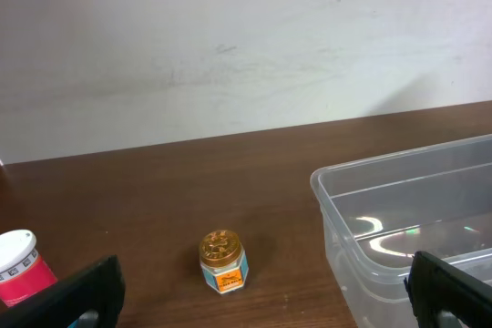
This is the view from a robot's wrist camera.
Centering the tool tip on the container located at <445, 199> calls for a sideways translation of 19.4 cm to the right.
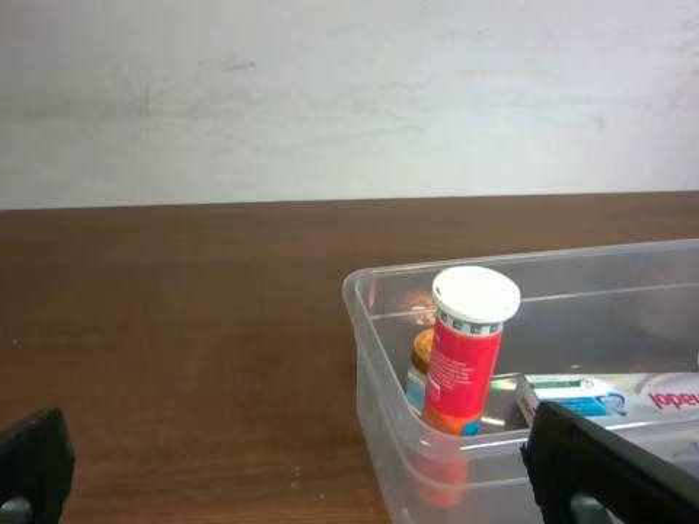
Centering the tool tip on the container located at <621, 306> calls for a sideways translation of 21.9 cm to the right.
